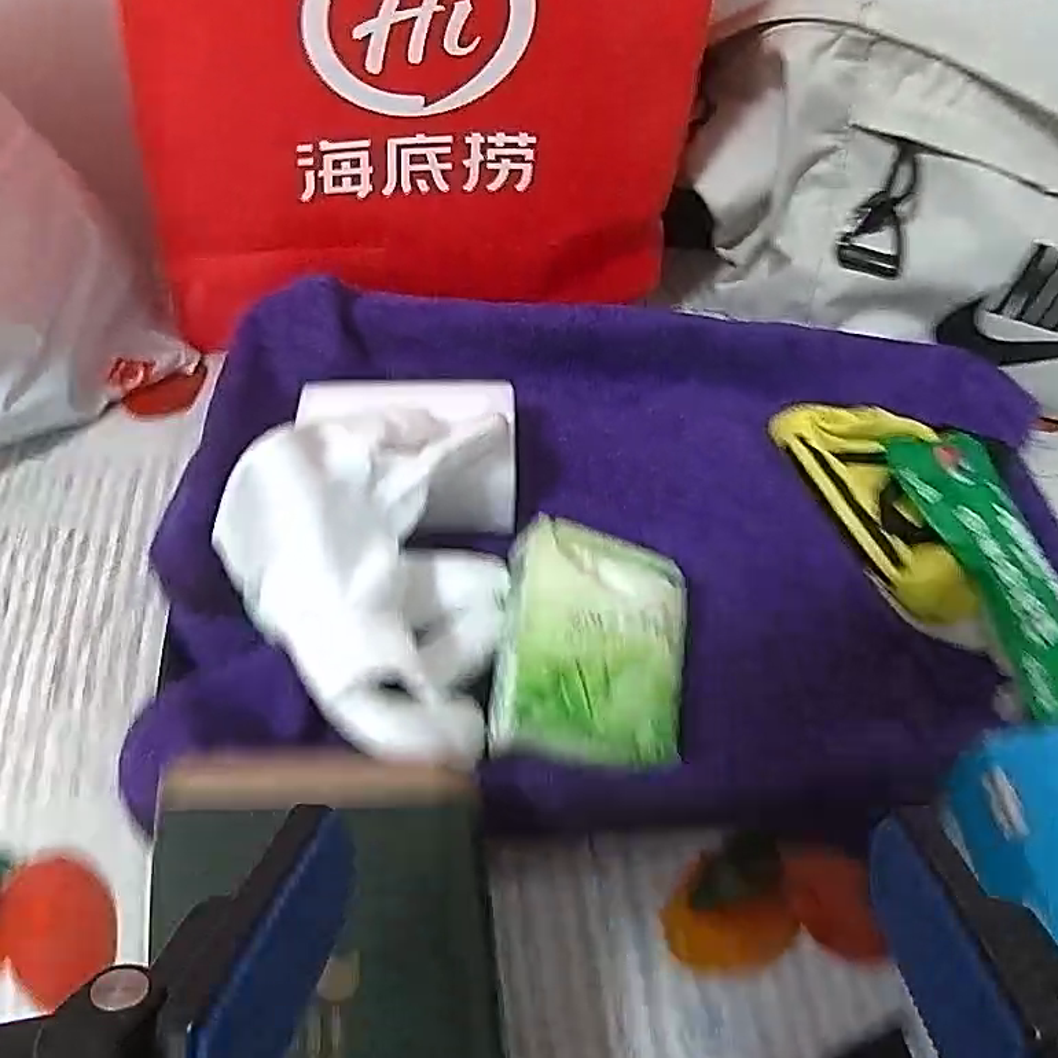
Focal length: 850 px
Which one is more distant from the lens: the green tube or the green tissue pack? The green tube.
Which one is more distant from the lens: the dark green box or the white sock? The white sock.
Which one is more distant from the lens: the red paper bag @ (421, 26) or the grey Nike bag @ (985, 219)? The grey Nike bag.
Does the width of the green tissue pack exceed 0.03 meters? Answer yes or no. Yes.
Let me know the depth of the purple towel. 0.353 meters.
